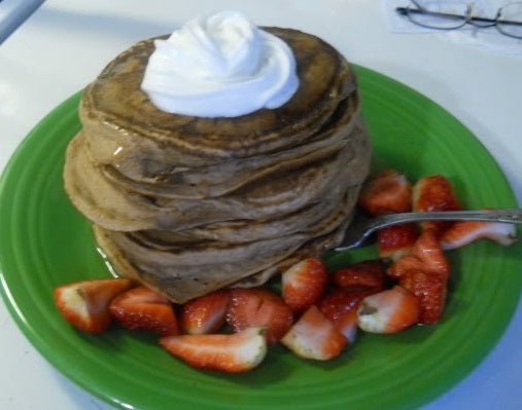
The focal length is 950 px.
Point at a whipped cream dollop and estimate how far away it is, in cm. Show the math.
Position in the image: (219, 69)
Opposite edges: (145, 73), (293, 65)
Size in pixels = sqrt((293 - 145)^2 + (73 - 65)^2) = 148 px
Physical size ≈ 6.6 cm
Depth = focal length * physical size / size in pixels = 950 * 6.6 / 148 = 42.4 cm
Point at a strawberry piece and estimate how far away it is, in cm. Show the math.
Position in the image: (219, 349)
Opposite edges: (160, 343), (266, 350)
Size in pixels = sqrt((266 - 160)^2 + (350 - 343)^2) = 106 px
Physical size ≈ 4.6 cm
Depth = focal length * physical size / size in pixels = 950 * 4.6 / 106 = 41.2 cm
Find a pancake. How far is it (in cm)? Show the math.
Position in the image: (218, 176)
Opposite edges: (72, 200), (369, 149)
Size in pixels = sqrt((369 - 72)^2 + (200 - 149)^2) = 301 px
Physical size ≈ 13.6 cm
Depth = focal length * physical size / size in pixels = 950 * 13.6 / 301 = 42.9 cm
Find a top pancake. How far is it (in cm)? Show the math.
Position in the image: (220, 135)
Opposite edges: (82, 122), (354, 87)
Size in pixels = sqrt((354 - 82)^2 + (122 - 87)^2) = 274 px
Physical size ≈ 12.1 cm
Depth = focal length * physical size / size in pixels = 950 * 12.1 / 274 = 42.0 cm
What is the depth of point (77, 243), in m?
0.471
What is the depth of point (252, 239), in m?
0.438
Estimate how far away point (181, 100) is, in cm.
41.9
